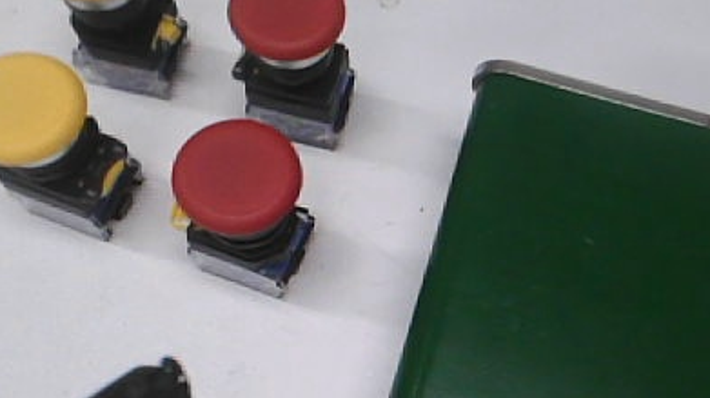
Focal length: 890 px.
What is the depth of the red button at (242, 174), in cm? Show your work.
Real size ≈ 3.7 cm
Endpoints: (180, 206), (292, 150)
Size in the image = sqrt((292 - 180)^2 + (206 - 150)^2) = 125 px
Distance = focal length * real size / size in the image = 890 * 3.7 / 125 = 26.3 cm
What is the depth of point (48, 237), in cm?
33.4
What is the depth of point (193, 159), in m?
0.271
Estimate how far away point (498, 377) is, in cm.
26.2
